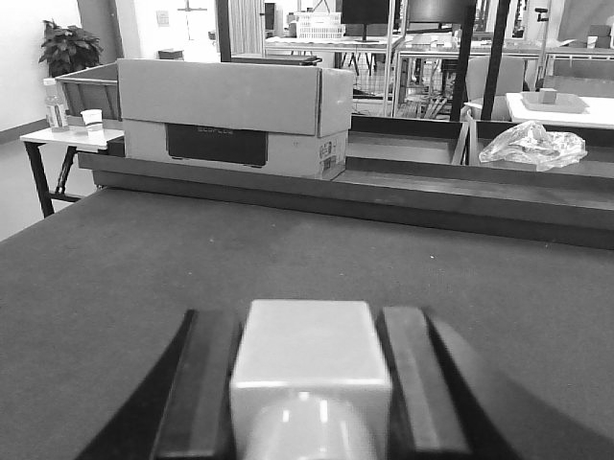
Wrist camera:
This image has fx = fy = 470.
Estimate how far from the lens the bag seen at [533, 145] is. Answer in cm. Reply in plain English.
From the viewpoint of this photo, the bag seen at [533, 145] is 146.8 cm away.
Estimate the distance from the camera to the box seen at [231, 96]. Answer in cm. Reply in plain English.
The distance between the camera and the box seen at [231, 96] comes out to 96.8 cm.
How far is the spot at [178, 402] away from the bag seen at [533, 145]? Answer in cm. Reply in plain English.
Between the spot at [178, 402] and the bag seen at [533, 145], the distance is 158.0 cm.
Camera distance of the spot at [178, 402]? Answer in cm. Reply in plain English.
Looking through the camera, the spot at [178, 402] is about 8.2 cm away.
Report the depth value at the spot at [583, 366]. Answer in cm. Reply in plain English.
Along the camera's viewing axis, the spot at [583, 366] is 58.4 cm out.
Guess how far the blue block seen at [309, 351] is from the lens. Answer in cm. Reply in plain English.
The blue block seen at [309, 351] has a depth from the camera of 9.4 cm.
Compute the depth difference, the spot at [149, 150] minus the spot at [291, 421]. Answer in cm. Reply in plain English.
The range offset of the spot at [149, 150] beyond the spot at [291, 421] is 99.0 cm.
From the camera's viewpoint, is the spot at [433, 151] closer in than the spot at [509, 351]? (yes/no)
No.
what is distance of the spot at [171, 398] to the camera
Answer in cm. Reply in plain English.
In camera coordinates, the spot at [171, 398] has a depth of 8.3 cm.
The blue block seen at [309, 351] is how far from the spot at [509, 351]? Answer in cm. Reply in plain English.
In the real scene, the spot at [509, 351] and the blue block seen at [309, 351] are separated by 59.7 cm, point to point.
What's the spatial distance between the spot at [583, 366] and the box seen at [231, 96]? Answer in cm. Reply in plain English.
A string stretched from the spot at [583, 366] to the box seen at [231, 96] would measure 75.4 cm.
